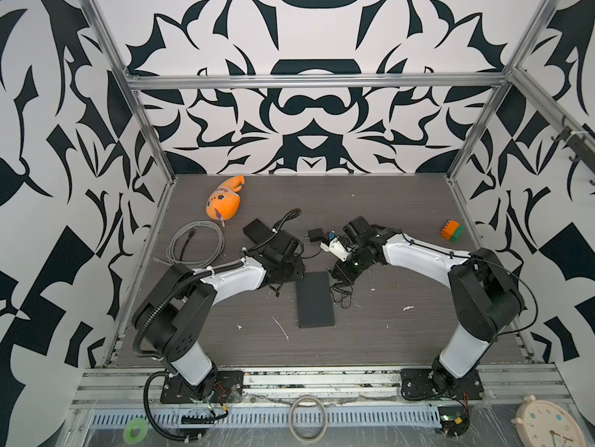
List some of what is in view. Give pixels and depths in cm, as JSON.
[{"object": "grey ethernet cable", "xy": [197, 244], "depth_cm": 102.7}, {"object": "loose black cable", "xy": [193, 229], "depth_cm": 105.2}, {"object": "green tape roll", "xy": [139, 426], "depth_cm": 69.6}, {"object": "white analog clock", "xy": [541, 416], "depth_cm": 69.3}, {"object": "orange plush toy", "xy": [223, 205], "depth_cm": 103.5}, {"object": "beige cable ring", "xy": [302, 398], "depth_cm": 72.1}]
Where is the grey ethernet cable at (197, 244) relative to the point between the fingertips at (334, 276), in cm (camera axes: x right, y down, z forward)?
-45.8, -8.4, 11.4
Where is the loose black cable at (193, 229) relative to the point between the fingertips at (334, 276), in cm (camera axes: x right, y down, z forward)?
-48.1, -13.3, 14.0
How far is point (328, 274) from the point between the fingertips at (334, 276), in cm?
2.0
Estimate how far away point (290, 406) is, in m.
0.716
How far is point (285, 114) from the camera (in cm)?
108.0
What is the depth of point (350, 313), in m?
0.873
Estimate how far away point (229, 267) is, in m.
0.580
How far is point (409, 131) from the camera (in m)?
1.141
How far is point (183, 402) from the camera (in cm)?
72.8
